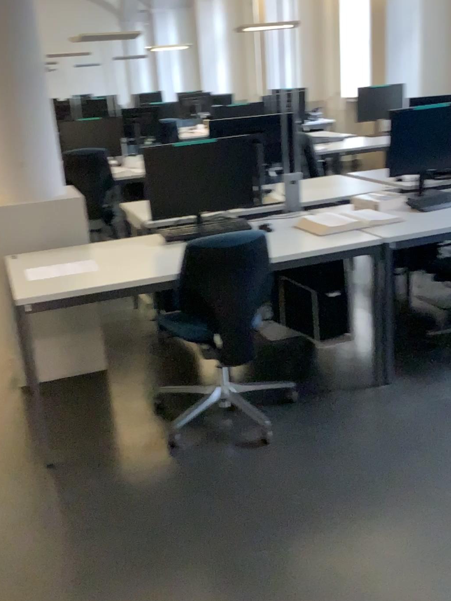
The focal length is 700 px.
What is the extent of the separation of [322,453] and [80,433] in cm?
108

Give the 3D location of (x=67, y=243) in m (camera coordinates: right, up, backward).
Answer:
(-0.80, 0.29, -3.53)

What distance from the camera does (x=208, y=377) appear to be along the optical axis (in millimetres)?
3029

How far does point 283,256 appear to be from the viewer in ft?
10.1

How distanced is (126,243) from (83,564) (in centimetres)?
153

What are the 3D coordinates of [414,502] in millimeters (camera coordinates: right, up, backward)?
(661, -704, -2475)

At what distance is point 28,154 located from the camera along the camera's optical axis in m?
3.49

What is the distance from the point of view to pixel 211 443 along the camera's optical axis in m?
2.96

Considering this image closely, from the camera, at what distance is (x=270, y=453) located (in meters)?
2.87

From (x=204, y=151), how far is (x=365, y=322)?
1.14m

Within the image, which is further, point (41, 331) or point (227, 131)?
point (227, 131)

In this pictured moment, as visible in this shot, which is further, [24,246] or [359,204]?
[359,204]

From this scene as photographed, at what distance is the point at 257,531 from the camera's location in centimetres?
238

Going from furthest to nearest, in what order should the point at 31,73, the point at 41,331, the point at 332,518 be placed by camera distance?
1. the point at 41,331
2. the point at 31,73
3. the point at 332,518

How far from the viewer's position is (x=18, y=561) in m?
2.32

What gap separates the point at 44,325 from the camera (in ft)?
12.2

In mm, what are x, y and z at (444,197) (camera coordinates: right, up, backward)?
(1182, 558, -3788)

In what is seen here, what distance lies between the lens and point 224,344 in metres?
2.96

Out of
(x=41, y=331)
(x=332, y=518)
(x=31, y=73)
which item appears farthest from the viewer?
(x=41, y=331)

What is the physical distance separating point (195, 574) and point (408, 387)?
156cm

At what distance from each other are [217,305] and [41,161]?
1.35m

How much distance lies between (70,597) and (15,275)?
136 cm

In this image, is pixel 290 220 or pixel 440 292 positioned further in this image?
pixel 440 292
